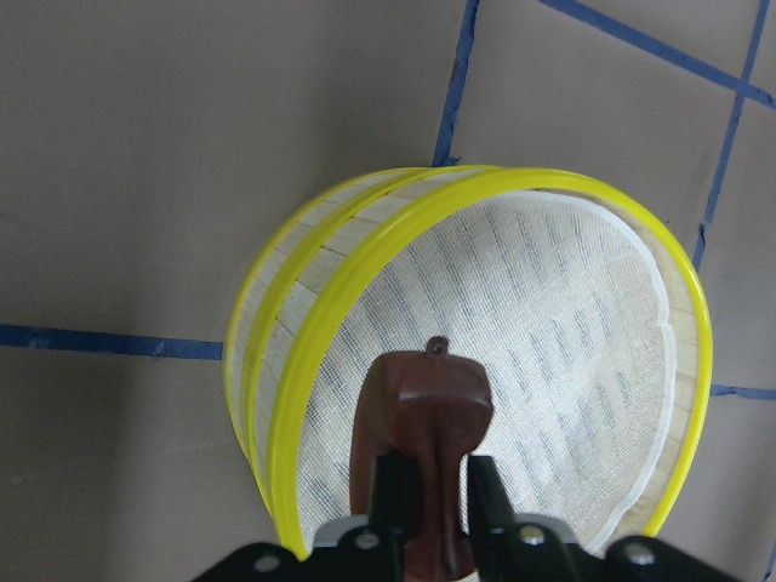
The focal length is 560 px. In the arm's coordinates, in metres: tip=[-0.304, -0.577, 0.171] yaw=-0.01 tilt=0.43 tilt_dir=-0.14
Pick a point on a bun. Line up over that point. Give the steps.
Bun: at (426, 406)
Going straight down, the gripper lands at: (434, 494)
Error right in the picture ≈ -0.006 m
Error up in the picture ≈ 0.030 m
Picture right, in the arm's axes = (cos(yaw), sin(yaw)) = (cos(-0.01), sin(-0.01)) = (1.000, -0.010)
Picture up, in the arm's axes = (-sin(yaw), cos(yaw)) = (0.010, 1.000)
Move = error right · picture right + error up · picture up = -0.006 · (1.000, -0.010) + 0.030 · (0.010, 1.000) = (-0.006, 0.030) m
Goal = tip + move = (-0.304, -0.577) + (-0.006, 0.030) = (-0.310, -0.547) m
Distance to move = √((-0.006)² + 0.030²) = 0.031 m
Lined up already (within 0.02 m)? 0.031 ≥ 0.02, so no
